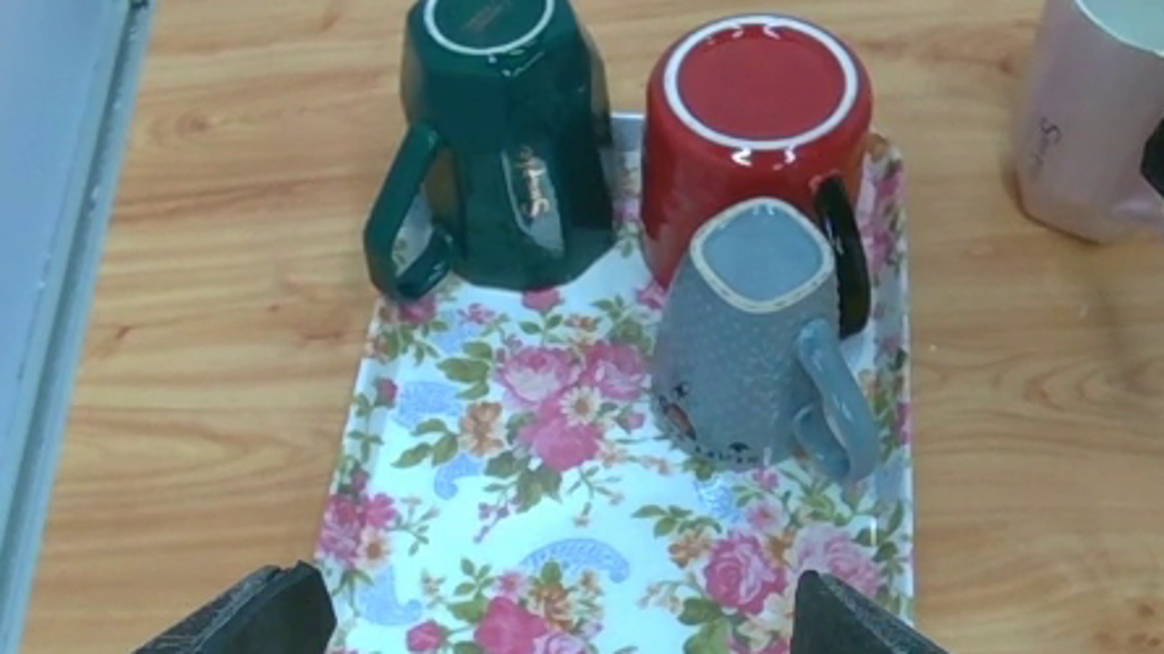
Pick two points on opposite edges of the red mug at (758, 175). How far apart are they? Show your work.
Real size ≈ 8.0 cm
Endpoints: (642, 175), (859, 175)
Size in the image = 859 - 642 = 217 px
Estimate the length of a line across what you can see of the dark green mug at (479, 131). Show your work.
Real size ≈ 8.0 cm
Endpoints: (406, 133), (610, 128)
Size in the image = √((610 - 406)² + (133 - 128)²) = 204 px
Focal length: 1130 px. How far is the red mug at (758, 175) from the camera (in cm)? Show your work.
Distance = focal length × real size / size in the image = 1130 × 8.0 / 217 = 41.7 cm
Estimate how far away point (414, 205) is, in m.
0.445
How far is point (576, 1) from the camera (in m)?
0.571
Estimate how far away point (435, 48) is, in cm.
39.9
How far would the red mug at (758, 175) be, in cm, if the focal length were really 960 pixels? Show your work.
Distance = focal length × real size / size in the image = 960 × 8.0 / 217 = 35.4 cm
